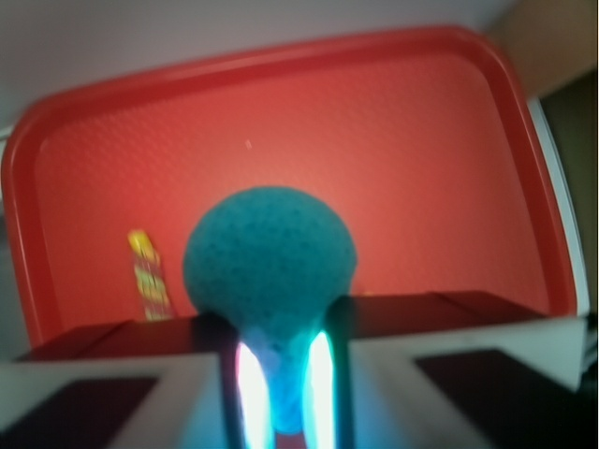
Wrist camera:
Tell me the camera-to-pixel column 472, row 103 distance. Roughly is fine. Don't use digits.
twenty-five centimetres

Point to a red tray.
column 420, row 139

